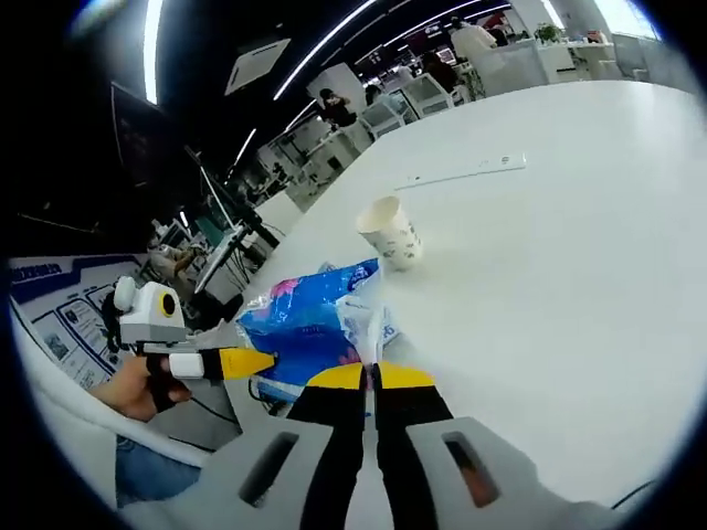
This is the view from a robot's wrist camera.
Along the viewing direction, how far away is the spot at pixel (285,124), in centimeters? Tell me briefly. In camera coordinates, the spot at pixel (285,124) has a depth of 481.4 cm.
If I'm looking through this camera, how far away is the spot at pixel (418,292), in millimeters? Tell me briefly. The spot at pixel (418,292) lies at roughly 272 mm from the camera.
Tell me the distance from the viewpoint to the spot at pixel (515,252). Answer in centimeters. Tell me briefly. The estimated depth of the spot at pixel (515,252) from the camera is 21.7 cm.
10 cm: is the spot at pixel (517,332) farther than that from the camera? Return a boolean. true
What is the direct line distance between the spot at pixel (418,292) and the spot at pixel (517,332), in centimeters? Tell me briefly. Between the spot at pixel (418,292) and the spot at pixel (517,332), the distance is 13.1 cm.
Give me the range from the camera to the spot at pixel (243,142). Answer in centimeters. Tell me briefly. In camera coordinates, the spot at pixel (243,142) has a depth of 471.9 cm.
